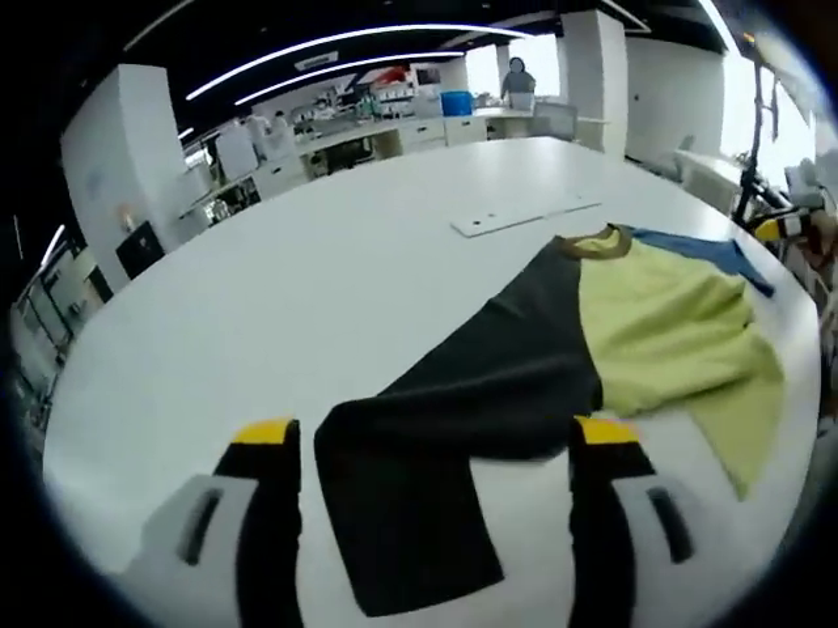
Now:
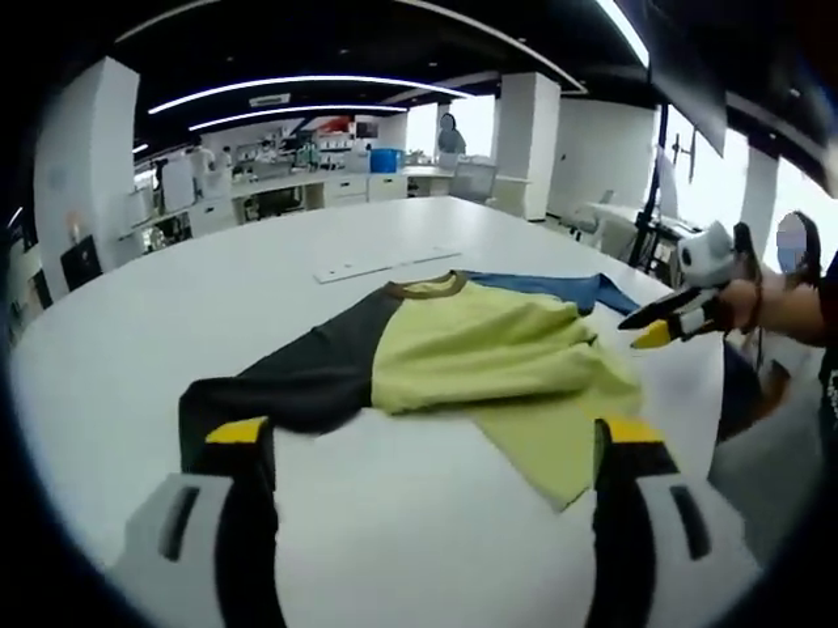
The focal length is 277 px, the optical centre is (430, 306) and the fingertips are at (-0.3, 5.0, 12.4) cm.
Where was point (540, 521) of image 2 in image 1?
[733, 512]
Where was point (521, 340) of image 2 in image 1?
[704, 317]
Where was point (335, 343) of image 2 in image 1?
[530, 323]
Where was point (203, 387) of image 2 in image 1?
[360, 416]
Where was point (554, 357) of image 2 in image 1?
[739, 340]
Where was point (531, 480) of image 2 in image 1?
[731, 473]
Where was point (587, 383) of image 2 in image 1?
[756, 369]
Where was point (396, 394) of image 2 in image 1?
[631, 392]
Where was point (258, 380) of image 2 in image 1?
[439, 392]
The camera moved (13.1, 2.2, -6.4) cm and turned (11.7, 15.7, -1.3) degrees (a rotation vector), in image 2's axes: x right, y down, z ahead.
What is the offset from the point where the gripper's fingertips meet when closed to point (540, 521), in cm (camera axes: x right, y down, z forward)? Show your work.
Match in image 1: (733, 512)
Lens distortion: too large to triangulate
Depth by eye ≈ 14.6 cm
Right of the camera ≈ 8.1 cm
Down from the camera ≈ 15.8 cm
From the fingertips = (right, down, depth) − fingertips = (8.1, 15.8, 14.6) − (-0.3, 5.0, 12.4) = (8.4, 10.8, 2.2) cm
If I closed now, would that point be between the fingertips? no
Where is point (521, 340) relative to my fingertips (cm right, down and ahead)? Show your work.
Match in image 1: (704, 317)
Lens distortion: too large to triangulate
Depth by eye ≈ 31.9 cm
Right of the camera ≈ 11.0 cm
Down from the camera ≈ 4.1 cm
From the fingertips = (right, down, depth) − fingertips = (11.0, 4.1, 31.9) − (-0.3, 5.0, 12.4) = (11.3, -0.9, 19.5) cm
If I closed now, would that point be between the fingertips? no
